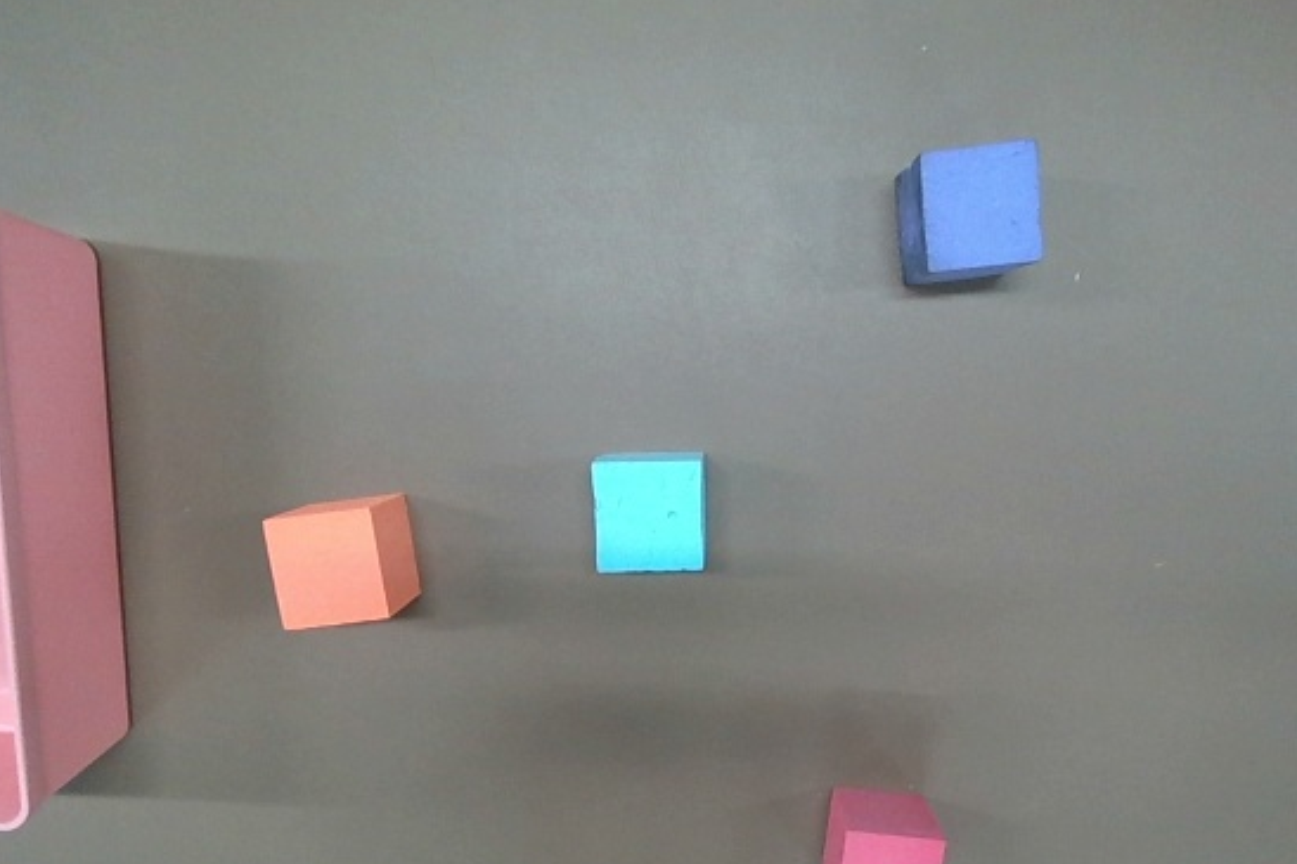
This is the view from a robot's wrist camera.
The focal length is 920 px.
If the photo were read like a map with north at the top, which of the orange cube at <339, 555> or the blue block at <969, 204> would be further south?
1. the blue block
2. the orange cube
2
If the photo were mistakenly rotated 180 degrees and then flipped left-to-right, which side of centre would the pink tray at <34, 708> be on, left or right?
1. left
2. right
1
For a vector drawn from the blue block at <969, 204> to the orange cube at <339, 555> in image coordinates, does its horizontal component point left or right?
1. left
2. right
1
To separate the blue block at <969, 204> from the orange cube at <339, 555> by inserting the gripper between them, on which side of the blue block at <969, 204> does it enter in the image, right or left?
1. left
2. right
1
